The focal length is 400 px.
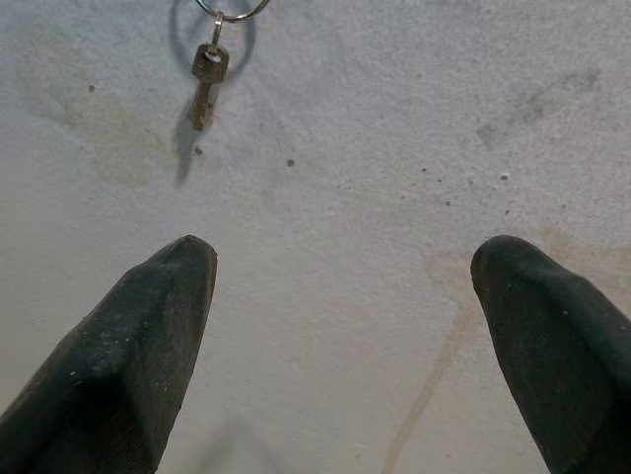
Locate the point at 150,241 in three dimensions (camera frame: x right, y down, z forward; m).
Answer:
(-0.102, 0.005, 0.247)

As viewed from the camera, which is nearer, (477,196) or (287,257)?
(477,196)

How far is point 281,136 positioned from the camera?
0.634ft

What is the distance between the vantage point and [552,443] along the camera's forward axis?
0.071 metres

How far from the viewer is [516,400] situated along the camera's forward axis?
83mm

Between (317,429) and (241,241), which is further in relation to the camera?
(317,429)

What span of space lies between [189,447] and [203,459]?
19 mm

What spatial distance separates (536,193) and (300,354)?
172 mm

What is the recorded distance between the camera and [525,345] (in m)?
0.078

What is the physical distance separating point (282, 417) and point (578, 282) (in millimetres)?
280

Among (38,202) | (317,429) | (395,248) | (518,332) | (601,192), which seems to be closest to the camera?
(518,332)

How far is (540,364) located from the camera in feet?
0.240

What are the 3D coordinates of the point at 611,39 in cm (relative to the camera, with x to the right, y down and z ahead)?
(10.9, -7.2, 14.6)

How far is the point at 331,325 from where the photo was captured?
0.248 meters

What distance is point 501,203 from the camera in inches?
7.32

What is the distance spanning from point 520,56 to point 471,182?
5.4 cm

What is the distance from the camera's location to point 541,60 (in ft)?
0.506

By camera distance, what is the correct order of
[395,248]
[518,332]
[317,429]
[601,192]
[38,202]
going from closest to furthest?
[518,332] < [601,192] < [395,248] < [38,202] < [317,429]

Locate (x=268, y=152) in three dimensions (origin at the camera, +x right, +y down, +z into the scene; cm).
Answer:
(-2.3, -4.1, 19.9)

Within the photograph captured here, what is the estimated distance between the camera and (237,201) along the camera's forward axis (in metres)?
0.218

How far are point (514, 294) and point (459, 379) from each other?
0.186m

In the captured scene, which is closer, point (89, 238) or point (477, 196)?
point (477, 196)

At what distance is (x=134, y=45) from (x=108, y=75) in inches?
0.89
